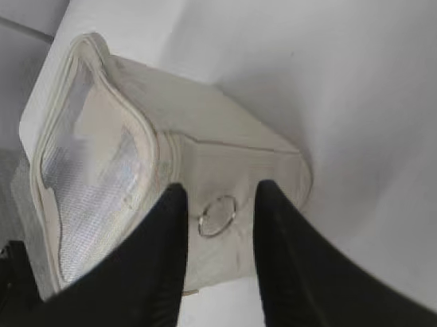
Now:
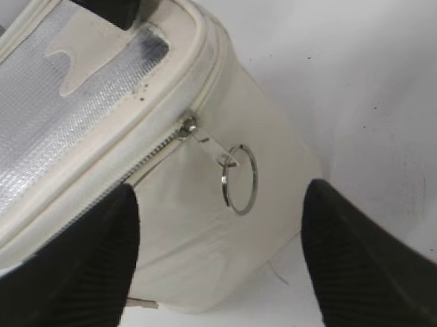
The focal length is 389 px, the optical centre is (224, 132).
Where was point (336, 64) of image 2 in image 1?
[333, 93]
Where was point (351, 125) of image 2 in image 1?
[349, 152]
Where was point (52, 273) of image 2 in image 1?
on the gripper
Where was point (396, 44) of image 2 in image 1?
[381, 73]
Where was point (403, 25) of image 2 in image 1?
[386, 52]
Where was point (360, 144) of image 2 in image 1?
[357, 170]
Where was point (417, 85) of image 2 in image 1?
[400, 114]
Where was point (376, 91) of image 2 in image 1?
[367, 120]
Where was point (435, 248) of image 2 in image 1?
[419, 260]
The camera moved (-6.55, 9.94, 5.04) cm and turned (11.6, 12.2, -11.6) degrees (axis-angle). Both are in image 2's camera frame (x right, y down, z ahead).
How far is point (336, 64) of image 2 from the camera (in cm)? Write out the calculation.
Match in image 1: (333, 93)
Lens distortion: small
Corrected for the turn = (333, 93) rotated by (-11.6, -12.2, 11.6) degrees = (246, 186)
Shift in y = 186 - 64 = 122 px
Pixels from centre = 186 - 132 = 54 px
Depth = (focal length * move down - pixels from centre * move ahead) / shift = (389 * 9.94 - 54 * 5.04) / 122 = (3866.66 - 272.16) / 122 = 3594.5 / 122 = 29.5 cm
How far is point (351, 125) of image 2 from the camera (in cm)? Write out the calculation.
Match in image 1: (349, 152)
Lens distortion: small
Corrected for the turn = (349, 152) rotated by (-11.6, -12.2, 11.6) degrees = (251, 247)
Shift in y = 247 - 125 = 122 px
Pixels from centre = 247 - 132 = 115 px
Depth = (focal length * move down - pixels from centre * move ahead) / shift = (389 * 9.94 - 115 * 5.04) / 122 = (3866.66 - 579.6) / 122 = 3287.06 / 122 = 26.9 cm
